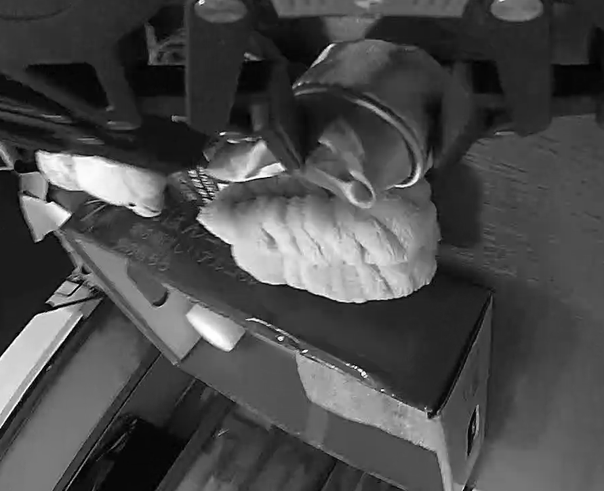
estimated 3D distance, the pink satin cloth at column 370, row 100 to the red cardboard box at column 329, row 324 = 133 millimetres
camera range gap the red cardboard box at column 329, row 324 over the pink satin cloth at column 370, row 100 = 109 millimetres
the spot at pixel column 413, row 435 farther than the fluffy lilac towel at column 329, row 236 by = 153 millimetres
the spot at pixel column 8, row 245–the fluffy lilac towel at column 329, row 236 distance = 667 millimetres
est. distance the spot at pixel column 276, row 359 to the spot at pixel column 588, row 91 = 447 millimetres
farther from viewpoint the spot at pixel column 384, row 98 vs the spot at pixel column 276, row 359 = the spot at pixel column 276, row 359
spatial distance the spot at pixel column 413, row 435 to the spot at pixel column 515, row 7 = 342 millimetres
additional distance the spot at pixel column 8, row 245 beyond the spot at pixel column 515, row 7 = 621 millimetres
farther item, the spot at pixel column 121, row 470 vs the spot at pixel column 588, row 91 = the spot at pixel column 121, row 470
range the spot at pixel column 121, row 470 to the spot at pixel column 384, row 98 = 3079 millimetres
